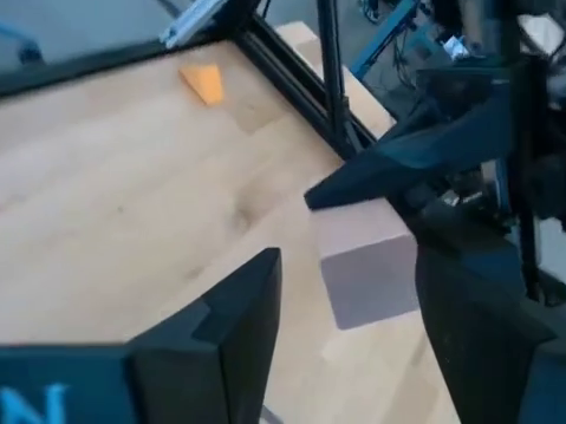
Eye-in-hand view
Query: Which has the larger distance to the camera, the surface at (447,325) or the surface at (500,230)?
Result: The farther one is the surface at (500,230).
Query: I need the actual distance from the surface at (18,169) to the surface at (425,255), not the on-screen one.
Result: Approximately 14.3 in.
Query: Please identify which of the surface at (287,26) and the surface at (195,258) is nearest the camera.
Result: Pretty sure it's the surface at (195,258).
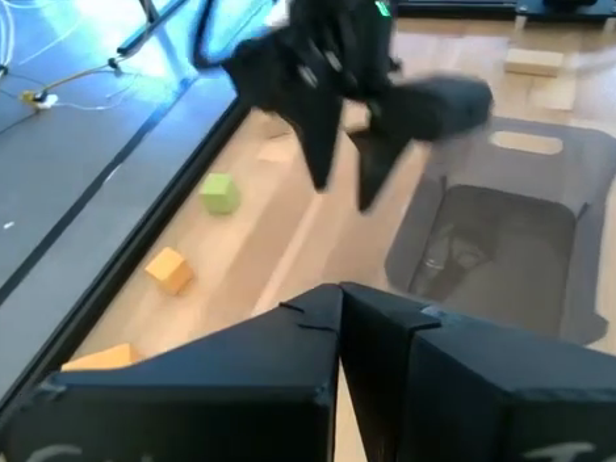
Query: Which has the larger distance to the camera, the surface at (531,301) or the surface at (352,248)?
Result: The farther one is the surface at (352,248).
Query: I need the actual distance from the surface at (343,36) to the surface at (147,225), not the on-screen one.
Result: Approximately 12.1 in.
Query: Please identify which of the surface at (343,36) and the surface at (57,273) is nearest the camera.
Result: Pretty sure it's the surface at (343,36).
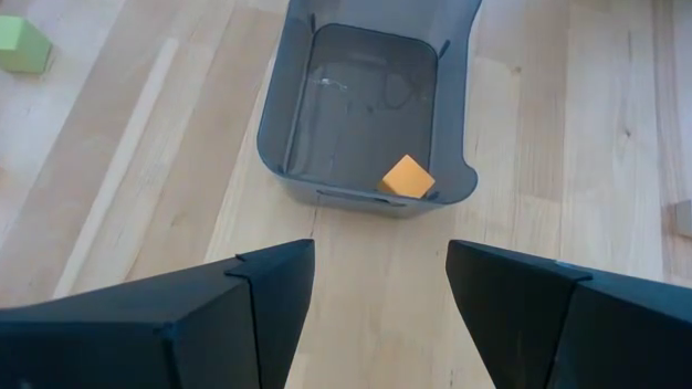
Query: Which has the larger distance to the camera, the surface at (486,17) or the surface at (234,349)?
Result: The farther one is the surface at (486,17).
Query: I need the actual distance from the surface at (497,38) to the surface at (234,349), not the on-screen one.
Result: Approximately 15.4 in.
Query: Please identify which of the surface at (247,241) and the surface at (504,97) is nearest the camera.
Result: Pretty sure it's the surface at (247,241).
